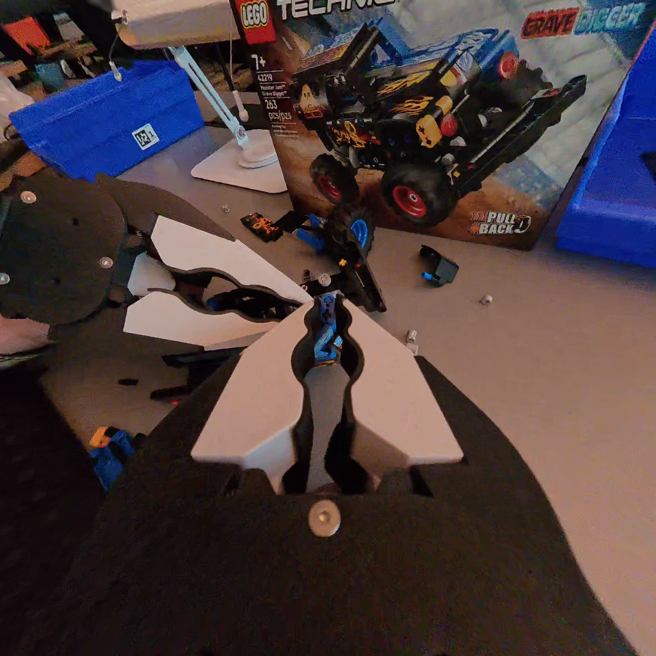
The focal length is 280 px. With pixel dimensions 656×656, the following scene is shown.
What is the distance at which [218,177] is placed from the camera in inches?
17.30

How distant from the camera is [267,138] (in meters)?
0.489

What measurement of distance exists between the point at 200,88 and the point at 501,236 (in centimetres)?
46.5

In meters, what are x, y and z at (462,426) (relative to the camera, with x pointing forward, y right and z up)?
(0.071, 0.034, -0.025)

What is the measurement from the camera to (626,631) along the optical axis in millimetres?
121

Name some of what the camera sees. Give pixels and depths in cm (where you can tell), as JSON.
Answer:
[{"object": "blue hub", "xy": [355, 230]}, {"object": "toy box", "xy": [461, 106], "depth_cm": 19.1}, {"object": "grey table", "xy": [532, 390], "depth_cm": 18.4}]

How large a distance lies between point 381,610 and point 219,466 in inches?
1.57

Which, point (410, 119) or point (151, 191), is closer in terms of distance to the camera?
point (151, 191)

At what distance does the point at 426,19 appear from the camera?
0.166 metres

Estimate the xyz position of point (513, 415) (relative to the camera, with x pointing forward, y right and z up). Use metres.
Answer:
(0.178, 0.120, -0.056)

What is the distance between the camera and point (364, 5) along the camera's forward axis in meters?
0.174

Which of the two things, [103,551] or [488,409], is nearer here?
[103,551]

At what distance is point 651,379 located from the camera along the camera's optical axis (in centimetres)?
17.5

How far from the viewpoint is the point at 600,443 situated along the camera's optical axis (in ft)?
0.529

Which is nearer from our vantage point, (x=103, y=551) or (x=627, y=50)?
(x=103, y=551)

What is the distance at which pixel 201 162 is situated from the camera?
0.484 metres

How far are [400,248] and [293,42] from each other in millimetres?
183

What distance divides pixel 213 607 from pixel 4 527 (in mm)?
247
